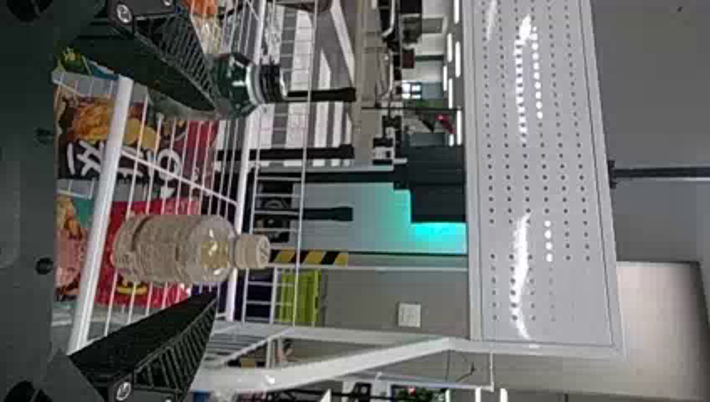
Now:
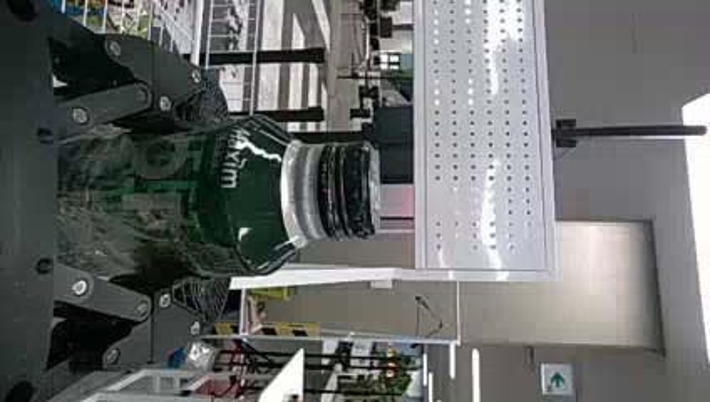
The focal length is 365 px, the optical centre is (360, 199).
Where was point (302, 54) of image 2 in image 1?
[334, 94]
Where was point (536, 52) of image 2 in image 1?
[592, 113]
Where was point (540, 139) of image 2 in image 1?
[599, 202]
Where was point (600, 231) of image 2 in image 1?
[640, 272]
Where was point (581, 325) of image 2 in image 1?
[624, 374]
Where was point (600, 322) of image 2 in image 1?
[645, 371]
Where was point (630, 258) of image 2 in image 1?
[675, 302]
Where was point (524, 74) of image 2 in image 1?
[580, 135]
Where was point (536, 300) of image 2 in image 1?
hidden
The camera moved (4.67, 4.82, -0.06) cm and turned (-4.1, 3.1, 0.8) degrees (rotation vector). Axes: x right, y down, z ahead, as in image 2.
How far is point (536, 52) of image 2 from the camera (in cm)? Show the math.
Same point in image 1: (592, 113)
Lens distortion: small
With the camera's turn undone = (592, 113) rotated by (4.1, -3.1, -0.8) degrees = (568, 85)
Disparity in y = 85 - 52 = 33 px
Pixels from centre = 85 - 199 = -114 px
Depth = (focal length · move down - pixels from centre · move ahead) / disparity = (365 · 4.82 - (-114) · (-0.06)) / 33 = (1759.3 - 6.84) / 33 = 1752.46 / 33 = 53.1 cm
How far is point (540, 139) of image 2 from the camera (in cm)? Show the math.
Same point in image 1: (599, 202)
Lens distortion: small
With the camera's turn undone = (599, 202) rotated by (4.1, -3.1, -0.8) degrees = (572, 173)
Disparity in y = 173 - 139 = 34 px
Pixels from centre = 173 - 199 = -26 px
Depth = (focal length · move down - pixels from centre · move ahead) / disparity = (365 · 4.82 - (-26) · (-0.06)) / 34 = (1759.3 - 1.56) / 34 = 1757.74 / 34 = 51.7 cm
